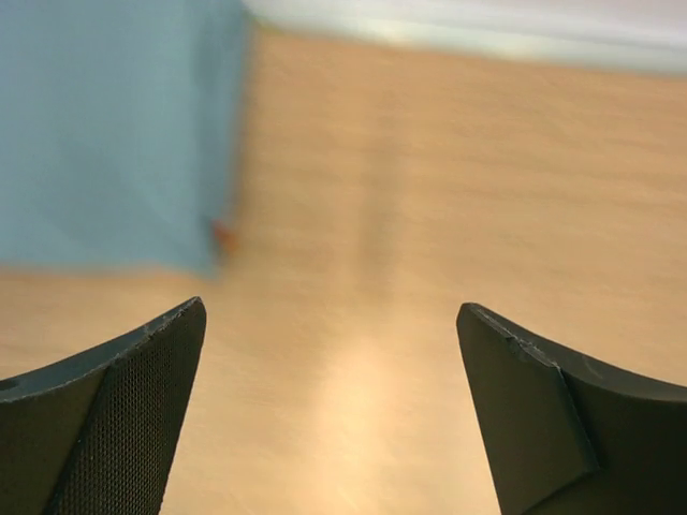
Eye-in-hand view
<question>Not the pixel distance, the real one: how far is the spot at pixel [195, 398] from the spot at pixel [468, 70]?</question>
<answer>358 mm</answer>
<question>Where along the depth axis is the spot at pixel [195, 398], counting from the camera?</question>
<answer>336 mm</answer>
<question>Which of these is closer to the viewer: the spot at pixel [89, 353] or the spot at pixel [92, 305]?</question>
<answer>the spot at pixel [89, 353]</answer>
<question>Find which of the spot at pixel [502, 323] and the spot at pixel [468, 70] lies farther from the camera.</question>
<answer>the spot at pixel [468, 70]</answer>
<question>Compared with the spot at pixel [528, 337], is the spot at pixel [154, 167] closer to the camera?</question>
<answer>no</answer>
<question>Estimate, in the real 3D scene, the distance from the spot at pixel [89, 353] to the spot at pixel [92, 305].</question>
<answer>279 mm</answer>
